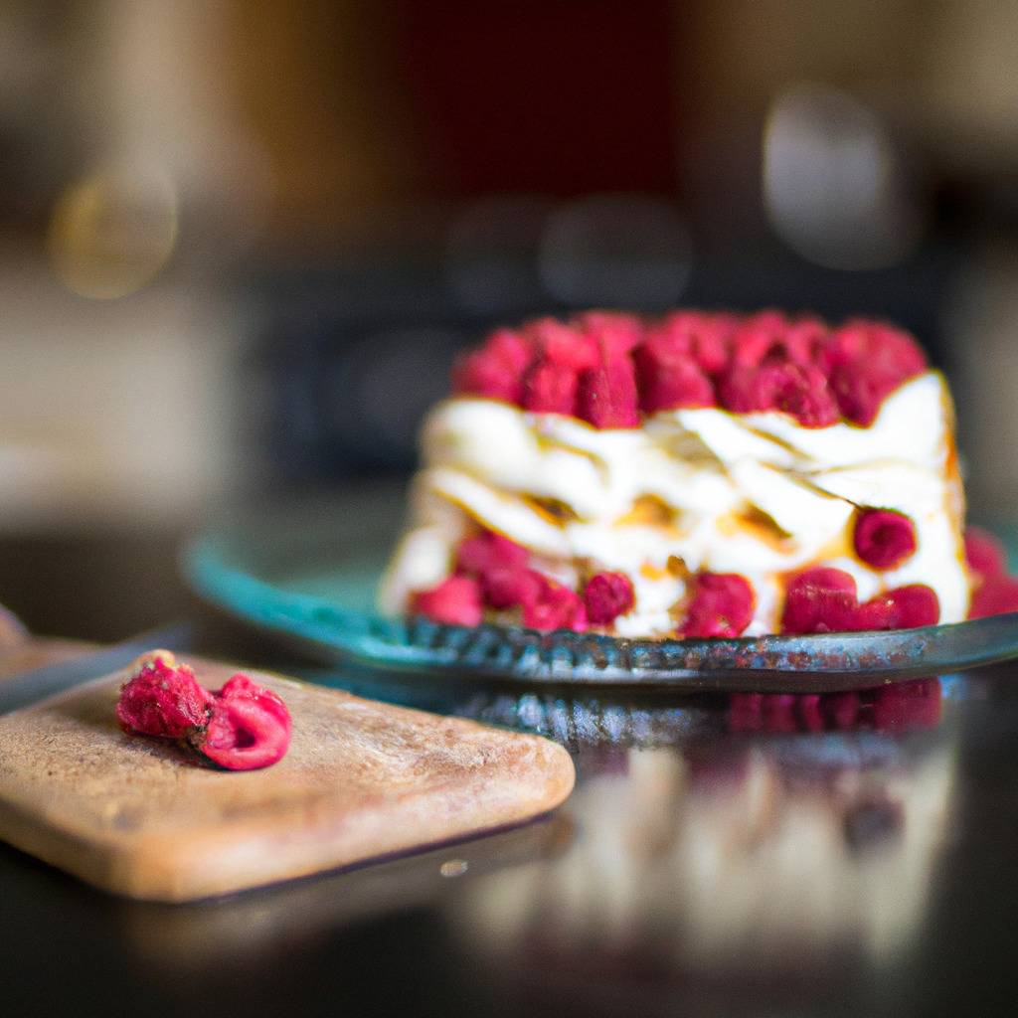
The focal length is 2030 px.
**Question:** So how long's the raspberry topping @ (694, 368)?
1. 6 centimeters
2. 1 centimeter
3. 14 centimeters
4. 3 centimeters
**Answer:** 3. 14 centimeters

